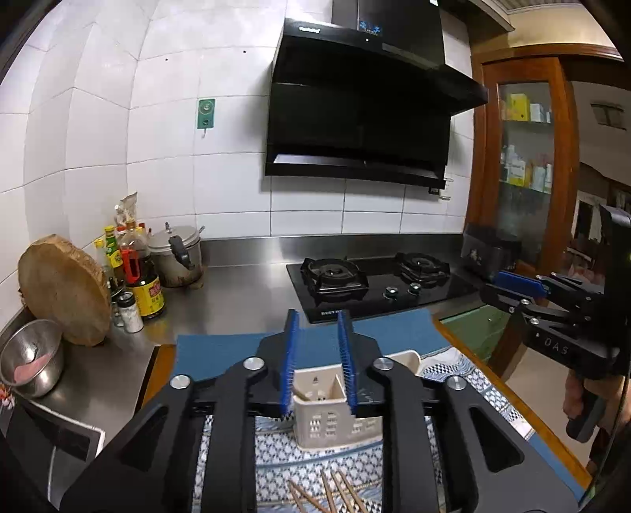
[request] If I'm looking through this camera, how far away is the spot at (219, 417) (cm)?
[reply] Approximately 5.3 centimeters.
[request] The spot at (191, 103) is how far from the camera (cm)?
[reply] Approximately 74.8 centimeters.
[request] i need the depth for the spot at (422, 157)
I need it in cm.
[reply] Approximately 101.9 centimeters.
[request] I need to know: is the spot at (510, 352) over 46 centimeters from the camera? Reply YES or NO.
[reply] YES.
